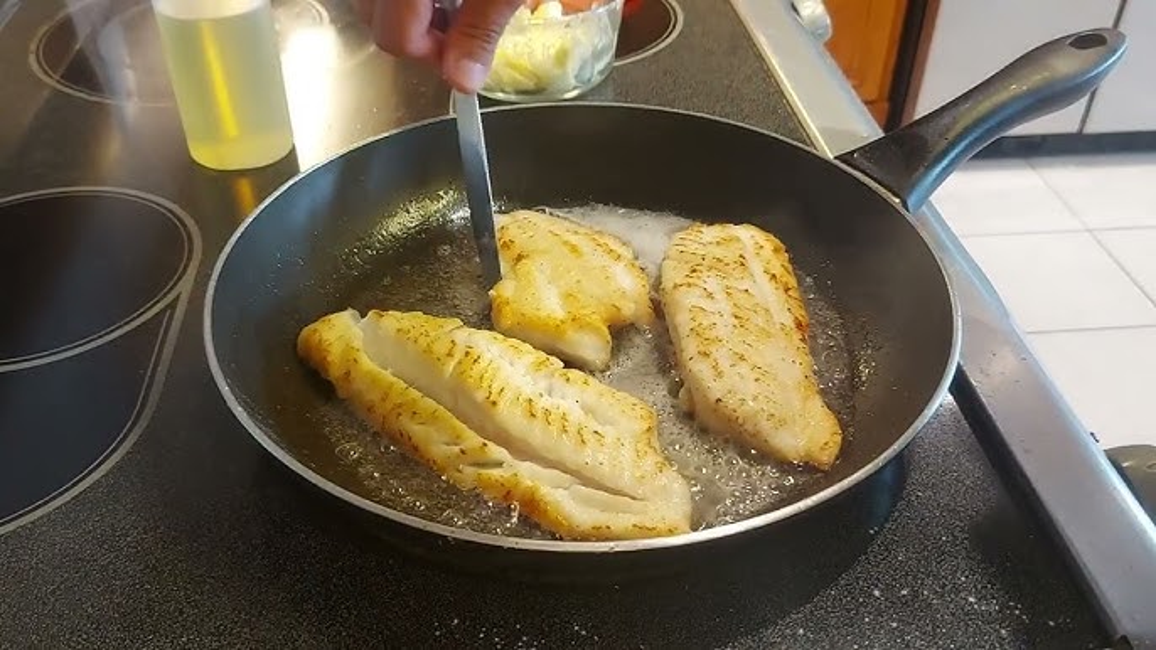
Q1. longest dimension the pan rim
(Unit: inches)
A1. 10.0

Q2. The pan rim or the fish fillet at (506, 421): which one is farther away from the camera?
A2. fish fillet

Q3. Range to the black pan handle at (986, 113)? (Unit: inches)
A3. 27.0

